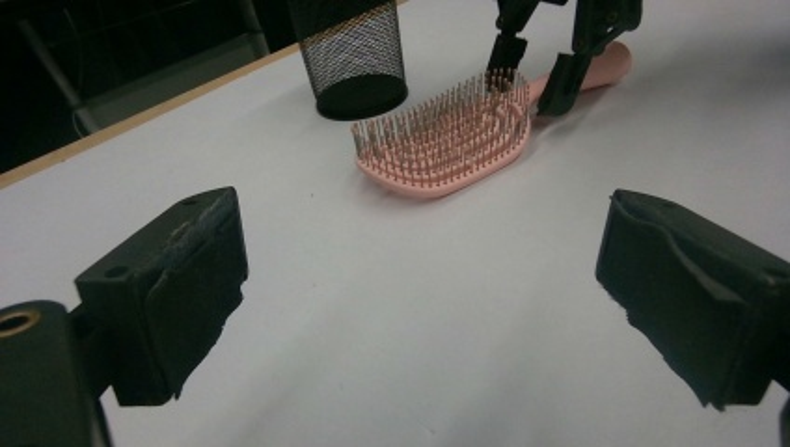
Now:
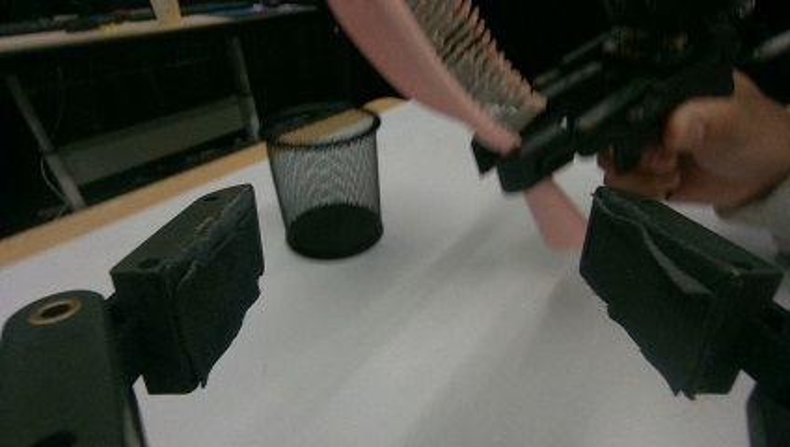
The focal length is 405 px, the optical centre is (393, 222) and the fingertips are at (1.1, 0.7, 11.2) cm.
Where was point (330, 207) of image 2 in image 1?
[357, 78]
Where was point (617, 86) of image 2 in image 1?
out of view
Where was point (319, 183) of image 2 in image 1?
[346, 61]
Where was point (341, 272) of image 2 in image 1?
[367, 131]
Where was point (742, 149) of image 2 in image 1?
out of view
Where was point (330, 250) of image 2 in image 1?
[357, 111]
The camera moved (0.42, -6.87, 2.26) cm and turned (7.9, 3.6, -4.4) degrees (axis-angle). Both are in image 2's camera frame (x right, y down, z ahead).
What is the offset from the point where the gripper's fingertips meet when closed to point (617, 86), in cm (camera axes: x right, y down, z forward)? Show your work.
Match in image 1: out of view, so can't triangulate
Depth by eye ~ 22.5 cm
Right of the camera ~ 12.6 cm
Down from the camera ~ -7.6 cm
Offset = (right, down, depth) - fingertips = (12.6, -7.6, 22.5) - (1.1, 0.7, 11.2) = (11.5, -8.3, 11.3) cm
If I closed now, would that point be between the fingertips? no
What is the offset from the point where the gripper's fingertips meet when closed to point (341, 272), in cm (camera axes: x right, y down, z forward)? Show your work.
Match in image 1: (367, 131)
Lens distortion: small
Corrected for the turn = (367, 131) rotated by (-7.9, -3.6, 4.4) degrees = (347, 185)
Disparity in y = 185 - 272 = -87 px
Pixels from centre = 185 - 222 = -37 px
Depth = (focal length * move down - pixels from centre * move ahead) / disparity = (405 * (-6.87) - (-37) * 2.26) / (-87) = (-2782.35 - (-83.62)) / (-87) = -2698.73 / (-87) = 31.0 cm
Right of the camera = (x - centre x) * depth / focal length = (341 - 393) * 31.0 / 405 = -4.0 cm
Down from the camera = (y - centre y) * depth / focal length = (272 - 222) * 31.0 / 405 = 3.8 cm
Offset = (right, down, depth) - fingertips = (-4.0, 3.8, 31.0) - (1.1, 0.7, 11.2) = (-5.1, 3.1, 19.8) cm
If I closed now, would that point be between the fingertips? no
